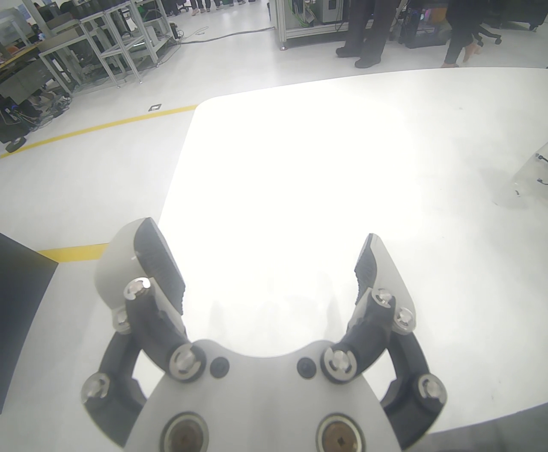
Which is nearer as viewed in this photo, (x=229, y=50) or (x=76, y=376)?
(x=76, y=376)

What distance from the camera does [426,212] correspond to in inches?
9.38

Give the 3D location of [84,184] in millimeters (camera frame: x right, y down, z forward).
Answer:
(-1469, -342, 1585)

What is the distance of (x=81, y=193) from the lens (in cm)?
152.7

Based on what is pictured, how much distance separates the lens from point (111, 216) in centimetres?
133.7

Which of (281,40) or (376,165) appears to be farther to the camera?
(281,40)

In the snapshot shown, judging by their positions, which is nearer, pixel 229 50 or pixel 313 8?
pixel 313 8

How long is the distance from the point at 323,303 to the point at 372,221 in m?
0.116

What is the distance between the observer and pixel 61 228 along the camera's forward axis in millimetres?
1357

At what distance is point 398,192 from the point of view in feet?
0.855

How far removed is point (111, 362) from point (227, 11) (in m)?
6.358

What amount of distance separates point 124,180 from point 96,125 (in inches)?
47.94

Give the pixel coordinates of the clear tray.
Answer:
(528, 180)

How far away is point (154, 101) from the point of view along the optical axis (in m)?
2.188

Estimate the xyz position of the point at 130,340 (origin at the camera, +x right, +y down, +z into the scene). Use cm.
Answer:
(-5.0, 4.3, 7.3)

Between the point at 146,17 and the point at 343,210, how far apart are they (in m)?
4.433

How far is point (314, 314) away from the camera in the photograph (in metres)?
0.194

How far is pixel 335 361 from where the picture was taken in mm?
56
